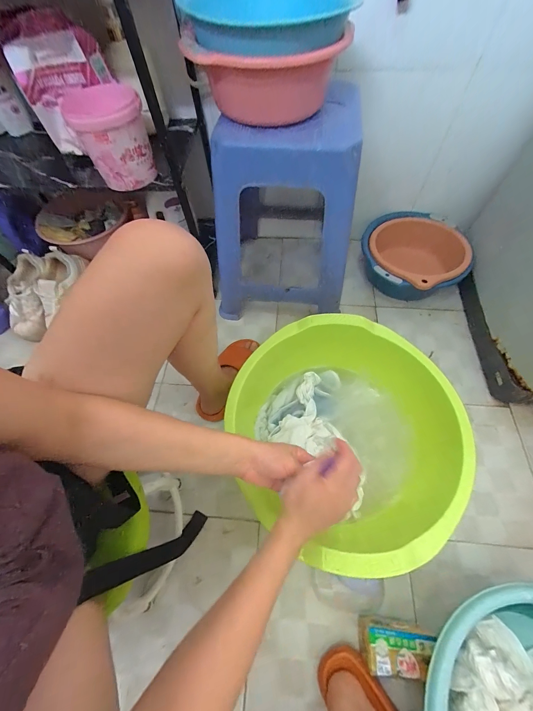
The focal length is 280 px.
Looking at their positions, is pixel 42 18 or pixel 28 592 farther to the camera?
pixel 42 18

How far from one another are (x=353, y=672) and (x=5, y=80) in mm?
1341

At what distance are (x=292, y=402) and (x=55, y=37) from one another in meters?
0.78

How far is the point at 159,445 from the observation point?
34.2 centimetres

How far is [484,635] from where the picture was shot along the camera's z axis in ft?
1.53

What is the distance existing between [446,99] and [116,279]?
0.88m

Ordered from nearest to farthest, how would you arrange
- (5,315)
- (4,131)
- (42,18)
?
(42,18), (4,131), (5,315)

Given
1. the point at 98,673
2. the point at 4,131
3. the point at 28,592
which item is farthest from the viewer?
the point at 4,131

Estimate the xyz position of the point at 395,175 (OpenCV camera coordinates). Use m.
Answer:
(0.390, -0.545, 0.847)

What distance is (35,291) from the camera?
74.6cm

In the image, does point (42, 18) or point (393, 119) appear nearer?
point (42, 18)

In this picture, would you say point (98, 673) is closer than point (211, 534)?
Yes

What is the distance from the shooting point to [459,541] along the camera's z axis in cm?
57.1

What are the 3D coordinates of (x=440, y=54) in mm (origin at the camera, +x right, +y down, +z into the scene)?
(379, -654, 608)

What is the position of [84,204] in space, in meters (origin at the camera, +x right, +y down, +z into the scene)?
(-0.551, -0.458, 0.846)

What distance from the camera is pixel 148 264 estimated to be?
303mm

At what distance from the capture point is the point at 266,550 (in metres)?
0.33

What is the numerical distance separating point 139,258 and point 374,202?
0.89m

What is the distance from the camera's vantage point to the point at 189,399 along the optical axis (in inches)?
28.28

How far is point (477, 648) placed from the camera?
0.42 meters

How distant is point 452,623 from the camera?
0.41 m

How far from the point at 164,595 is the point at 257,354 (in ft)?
1.62

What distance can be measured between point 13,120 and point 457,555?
4.524 feet
